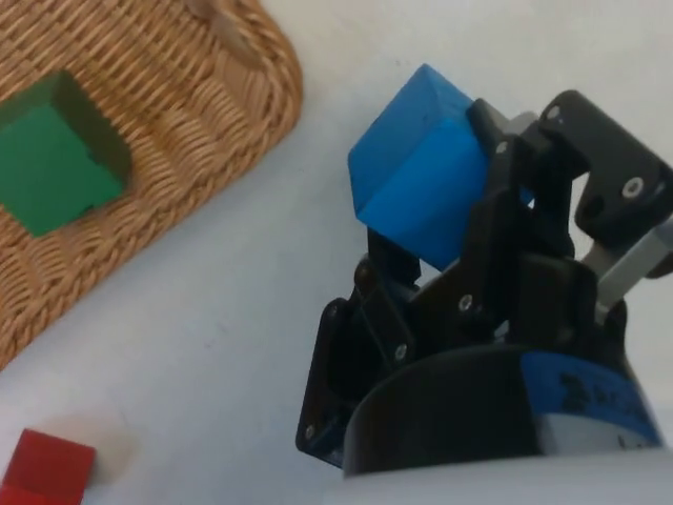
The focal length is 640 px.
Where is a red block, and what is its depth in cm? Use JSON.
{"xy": [49, 467], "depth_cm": 41.9}
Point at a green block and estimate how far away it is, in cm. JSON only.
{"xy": [64, 157], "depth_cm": 28.0}
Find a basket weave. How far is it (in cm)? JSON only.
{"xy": [200, 94], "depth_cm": 32.3}
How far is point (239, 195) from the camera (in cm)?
36.9
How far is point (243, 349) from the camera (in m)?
0.42
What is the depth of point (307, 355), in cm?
43.3
